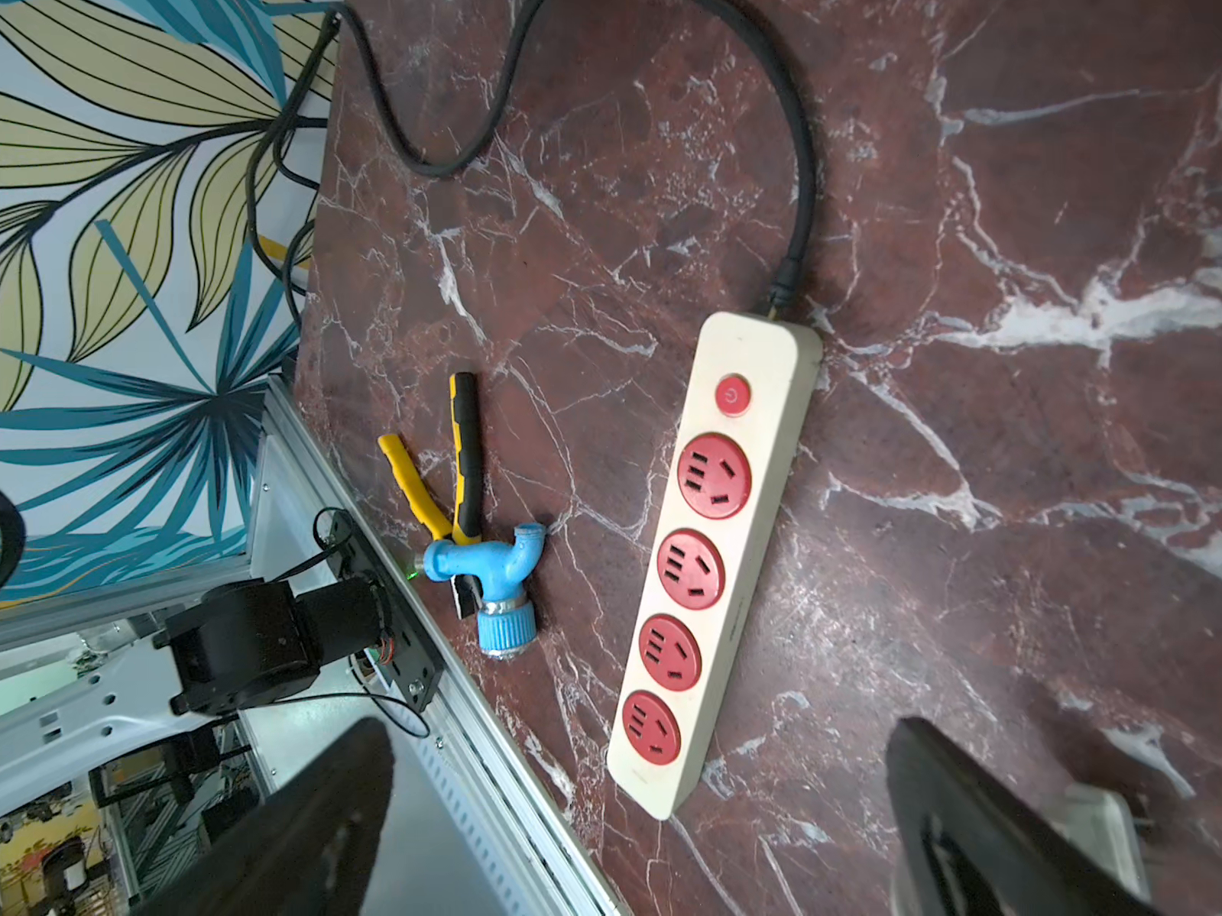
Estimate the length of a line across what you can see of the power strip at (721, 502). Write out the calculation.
Actual size ≈ 24.8 cm
Edges: (645, 809), (767, 320)
Apparent size = √((767 - 645)² + (809 - 320)²) = 504 px
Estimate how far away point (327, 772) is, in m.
0.079
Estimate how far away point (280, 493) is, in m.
0.635
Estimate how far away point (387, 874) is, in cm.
56.7
